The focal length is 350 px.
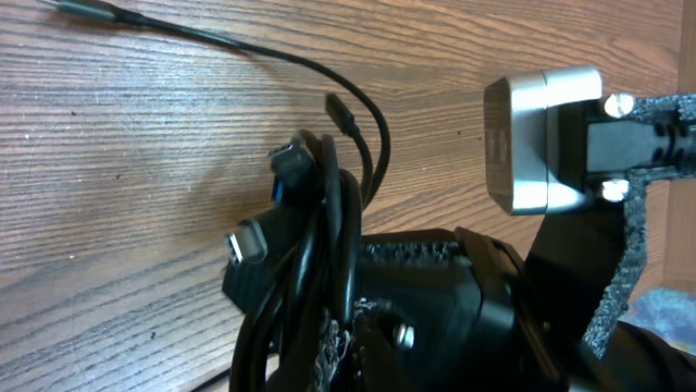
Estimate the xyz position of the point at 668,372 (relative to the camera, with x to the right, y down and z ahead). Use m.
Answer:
(0.094, 0.052, 0.104)

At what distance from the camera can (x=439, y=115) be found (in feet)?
1.060

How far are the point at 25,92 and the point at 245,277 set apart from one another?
0.153 metres

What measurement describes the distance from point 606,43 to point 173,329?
0.602 metres

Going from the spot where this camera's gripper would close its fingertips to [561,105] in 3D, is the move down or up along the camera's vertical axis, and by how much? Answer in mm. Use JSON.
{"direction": "up", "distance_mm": 57}

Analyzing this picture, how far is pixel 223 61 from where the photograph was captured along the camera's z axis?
21.9 centimetres

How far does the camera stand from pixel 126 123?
0.195 m

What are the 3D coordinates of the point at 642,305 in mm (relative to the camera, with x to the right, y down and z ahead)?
(611, 227, 729)

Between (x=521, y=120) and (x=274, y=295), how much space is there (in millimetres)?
86

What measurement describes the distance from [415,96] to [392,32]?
5.6cm

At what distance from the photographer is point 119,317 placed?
0.203 m

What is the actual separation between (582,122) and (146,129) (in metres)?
0.209

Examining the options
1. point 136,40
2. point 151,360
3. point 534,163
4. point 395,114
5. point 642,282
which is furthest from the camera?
point 642,282

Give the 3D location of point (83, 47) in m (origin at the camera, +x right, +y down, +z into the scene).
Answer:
(-0.138, -0.077, 0.182)

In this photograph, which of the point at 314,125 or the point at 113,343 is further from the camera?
the point at 314,125

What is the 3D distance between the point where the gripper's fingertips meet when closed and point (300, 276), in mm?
18

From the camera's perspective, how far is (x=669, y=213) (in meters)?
0.670

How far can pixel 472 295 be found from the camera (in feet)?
0.333

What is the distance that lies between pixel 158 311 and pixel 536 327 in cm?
20.7

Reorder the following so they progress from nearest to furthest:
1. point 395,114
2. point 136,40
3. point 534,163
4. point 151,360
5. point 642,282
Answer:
point 534,163 → point 136,40 → point 151,360 → point 395,114 → point 642,282

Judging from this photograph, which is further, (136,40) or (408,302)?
(136,40)

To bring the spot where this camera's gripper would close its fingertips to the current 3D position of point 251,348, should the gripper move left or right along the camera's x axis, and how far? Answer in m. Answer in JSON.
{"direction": "left", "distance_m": 0.028}

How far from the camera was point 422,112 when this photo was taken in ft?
1.021

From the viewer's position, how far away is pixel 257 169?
238 mm

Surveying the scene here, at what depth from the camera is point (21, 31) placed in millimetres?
169

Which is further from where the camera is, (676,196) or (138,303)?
(676,196)

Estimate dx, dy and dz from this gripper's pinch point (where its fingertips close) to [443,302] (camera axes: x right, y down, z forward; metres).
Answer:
(0.028, -0.004, 0.005)
